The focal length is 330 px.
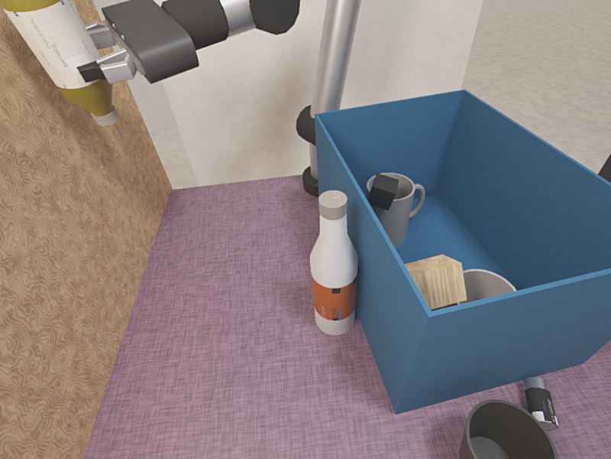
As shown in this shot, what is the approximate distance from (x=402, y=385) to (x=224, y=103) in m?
0.840

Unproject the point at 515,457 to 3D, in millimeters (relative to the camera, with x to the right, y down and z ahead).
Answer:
(224, 243, 356)

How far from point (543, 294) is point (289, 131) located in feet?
2.774

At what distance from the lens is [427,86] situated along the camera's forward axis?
3.125ft

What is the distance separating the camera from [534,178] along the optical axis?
449mm

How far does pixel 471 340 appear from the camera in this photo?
30.6cm

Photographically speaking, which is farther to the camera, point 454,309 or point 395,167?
point 395,167

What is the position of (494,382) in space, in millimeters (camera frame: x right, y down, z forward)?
(231, 188, 408)

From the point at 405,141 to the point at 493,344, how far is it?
384 mm

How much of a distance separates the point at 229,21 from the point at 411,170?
40.3 centimetres

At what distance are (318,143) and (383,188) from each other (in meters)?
0.133

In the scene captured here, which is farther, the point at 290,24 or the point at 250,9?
the point at 290,24

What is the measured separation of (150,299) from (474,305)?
0.499 meters

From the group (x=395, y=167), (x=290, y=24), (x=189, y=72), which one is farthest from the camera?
(x=189, y=72)

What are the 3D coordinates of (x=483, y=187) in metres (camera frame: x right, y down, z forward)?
(0.297, -0.071, 0.554)

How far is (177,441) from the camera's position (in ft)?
1.323

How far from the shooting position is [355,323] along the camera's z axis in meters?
0.502

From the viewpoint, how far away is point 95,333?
1.473 ft

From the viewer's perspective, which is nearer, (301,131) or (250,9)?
(250,9)

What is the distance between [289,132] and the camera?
1.008m

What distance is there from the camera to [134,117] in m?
0.641

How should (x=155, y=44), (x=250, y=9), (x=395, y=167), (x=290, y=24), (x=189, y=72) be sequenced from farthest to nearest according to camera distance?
(x=189, y=72) → (x=395, y=167) → (x=290, y=24) → (x=250, y=9) → (x=155, y=44)

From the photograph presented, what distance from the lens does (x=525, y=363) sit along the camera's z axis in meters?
0.384
